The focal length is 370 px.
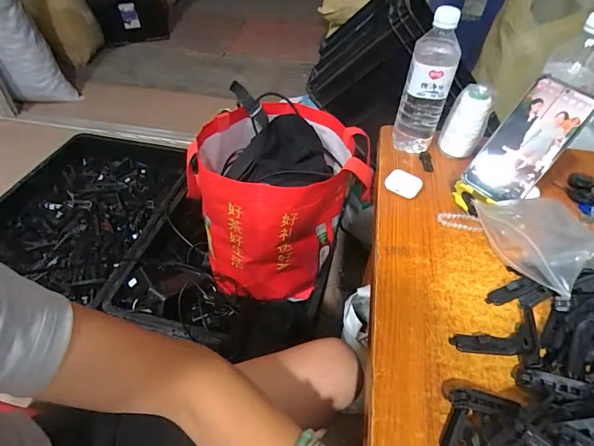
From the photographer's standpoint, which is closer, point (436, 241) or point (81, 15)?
point (436, 241)

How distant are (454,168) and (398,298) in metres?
0.292

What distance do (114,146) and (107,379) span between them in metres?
1.061

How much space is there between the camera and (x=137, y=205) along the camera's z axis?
3.252 ft

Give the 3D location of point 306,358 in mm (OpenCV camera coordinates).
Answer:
(11, 161, 447)

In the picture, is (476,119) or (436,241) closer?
(436,241)

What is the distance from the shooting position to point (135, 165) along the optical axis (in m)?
1.114

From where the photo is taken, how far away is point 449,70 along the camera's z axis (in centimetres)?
53.0

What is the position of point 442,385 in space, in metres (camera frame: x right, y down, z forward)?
(0.141, 0.157, 0.362)

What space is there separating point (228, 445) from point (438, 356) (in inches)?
8.76

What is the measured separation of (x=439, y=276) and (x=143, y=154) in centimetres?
99.1

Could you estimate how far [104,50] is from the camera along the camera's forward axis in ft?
7.317

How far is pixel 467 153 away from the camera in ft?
2.013

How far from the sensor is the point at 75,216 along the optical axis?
96.9 centimetres

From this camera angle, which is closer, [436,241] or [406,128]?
[436,241]

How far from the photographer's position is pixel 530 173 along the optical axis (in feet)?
1.593

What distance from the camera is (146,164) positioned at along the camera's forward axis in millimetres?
1148

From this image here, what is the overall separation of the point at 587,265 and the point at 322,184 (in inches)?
14.06

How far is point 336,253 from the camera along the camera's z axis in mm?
1233

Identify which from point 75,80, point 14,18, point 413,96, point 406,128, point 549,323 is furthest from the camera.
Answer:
point 75,80

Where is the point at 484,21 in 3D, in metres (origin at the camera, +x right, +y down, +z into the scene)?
(0.881, -0.942, 1.757)

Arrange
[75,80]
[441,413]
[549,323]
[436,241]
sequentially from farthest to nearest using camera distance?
[75,80]
[436,241]
[549,323]
[441,413]

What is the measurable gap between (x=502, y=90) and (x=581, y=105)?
1154 mm
